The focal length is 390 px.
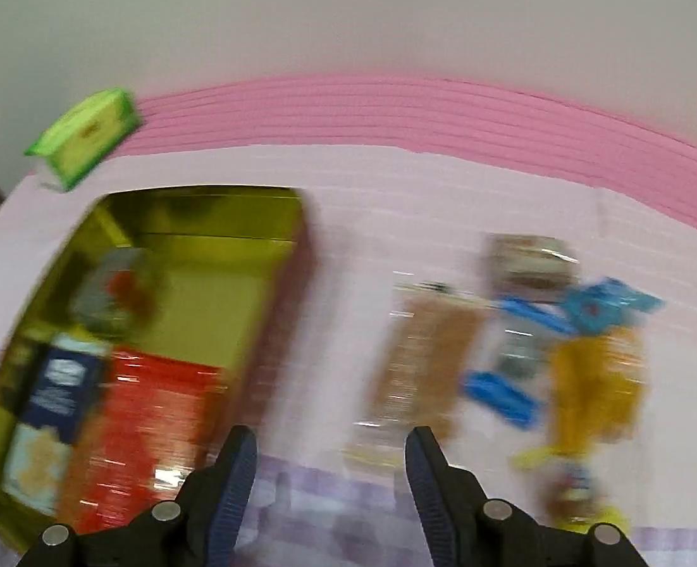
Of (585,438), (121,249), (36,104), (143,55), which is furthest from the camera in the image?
(36,104)

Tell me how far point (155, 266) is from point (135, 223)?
45mm

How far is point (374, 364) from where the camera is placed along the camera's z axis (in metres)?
0.201

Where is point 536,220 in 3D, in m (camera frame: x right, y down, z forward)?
(0.130, -0.047, 0.250)

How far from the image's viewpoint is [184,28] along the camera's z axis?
385mm

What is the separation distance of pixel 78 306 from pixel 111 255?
4.4 cm

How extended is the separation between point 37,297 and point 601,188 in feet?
1.384

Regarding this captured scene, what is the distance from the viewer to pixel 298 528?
6.07 inches

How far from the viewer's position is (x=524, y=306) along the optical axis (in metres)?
0.197

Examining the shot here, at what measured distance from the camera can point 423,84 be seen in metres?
0.370

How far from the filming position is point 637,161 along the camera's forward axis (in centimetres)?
28.5

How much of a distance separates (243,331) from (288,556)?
0.418ft

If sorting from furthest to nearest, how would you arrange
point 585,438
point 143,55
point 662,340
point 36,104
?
point 36,104 → point 143,55 → point 662,340 → point 585,438

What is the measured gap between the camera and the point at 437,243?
24.5 centimetres

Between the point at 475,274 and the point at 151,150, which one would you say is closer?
the point at 475,274

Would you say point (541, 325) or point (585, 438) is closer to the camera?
point (585, 438)

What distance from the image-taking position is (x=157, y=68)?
1.443 ft

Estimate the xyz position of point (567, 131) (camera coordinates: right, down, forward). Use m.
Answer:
(0.209, -0.152, 0.314)

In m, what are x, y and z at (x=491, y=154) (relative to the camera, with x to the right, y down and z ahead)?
(0.117, -0.109, 0.297)

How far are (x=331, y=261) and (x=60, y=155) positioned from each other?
350 mm

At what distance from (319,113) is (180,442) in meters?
0.317

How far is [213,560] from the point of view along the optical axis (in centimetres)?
6.0

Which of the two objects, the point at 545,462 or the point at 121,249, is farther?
the point at 121,249
